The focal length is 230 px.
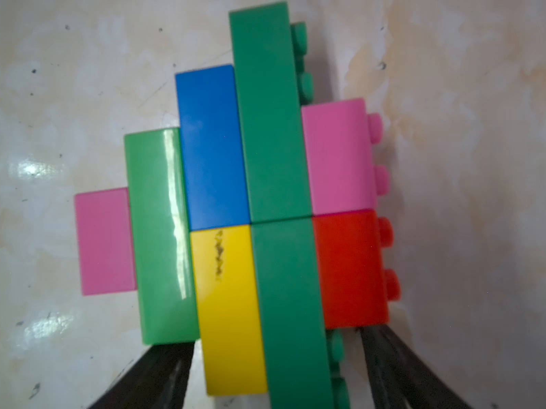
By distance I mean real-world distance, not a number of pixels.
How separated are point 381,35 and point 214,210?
0.327 ft

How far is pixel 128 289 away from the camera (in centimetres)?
7.6

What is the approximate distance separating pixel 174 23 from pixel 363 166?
0.352 ft

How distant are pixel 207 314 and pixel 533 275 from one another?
0.129 metres

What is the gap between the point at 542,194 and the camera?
9.2 cm

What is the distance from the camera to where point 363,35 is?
9.8 cm

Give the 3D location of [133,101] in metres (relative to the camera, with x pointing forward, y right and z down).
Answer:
(0.109, -0.066, -0.045)

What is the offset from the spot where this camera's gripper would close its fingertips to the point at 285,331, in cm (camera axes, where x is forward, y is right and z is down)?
(-2.6, 0.1, -1.2)

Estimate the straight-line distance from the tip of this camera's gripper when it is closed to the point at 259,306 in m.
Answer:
0.032

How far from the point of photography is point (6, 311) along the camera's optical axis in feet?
0.374

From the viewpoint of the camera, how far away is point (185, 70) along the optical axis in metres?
0.106

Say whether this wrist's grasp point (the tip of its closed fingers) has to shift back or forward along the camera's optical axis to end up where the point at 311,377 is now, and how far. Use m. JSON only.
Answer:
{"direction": "back", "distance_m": 0.026}

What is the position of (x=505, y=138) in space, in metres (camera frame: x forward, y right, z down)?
(0.093, 0.097, -0.026)

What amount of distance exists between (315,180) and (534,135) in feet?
0.329

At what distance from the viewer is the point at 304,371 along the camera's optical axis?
0.231 ft

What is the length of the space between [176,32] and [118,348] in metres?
0.140

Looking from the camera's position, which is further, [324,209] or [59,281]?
[59,281]

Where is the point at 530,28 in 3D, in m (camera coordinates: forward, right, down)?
(0.092, 0.108, -0.069)

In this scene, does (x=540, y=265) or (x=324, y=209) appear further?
(x=540, y=265)

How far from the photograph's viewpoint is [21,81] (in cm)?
11.4

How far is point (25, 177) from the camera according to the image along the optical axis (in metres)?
0.114

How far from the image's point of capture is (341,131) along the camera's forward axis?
0.069 metres

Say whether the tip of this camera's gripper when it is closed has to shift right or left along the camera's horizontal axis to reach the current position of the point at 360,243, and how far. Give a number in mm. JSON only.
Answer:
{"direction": "right", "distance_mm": 24}

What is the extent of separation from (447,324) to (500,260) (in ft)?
0.108

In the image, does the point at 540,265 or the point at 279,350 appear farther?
the point at 540,265
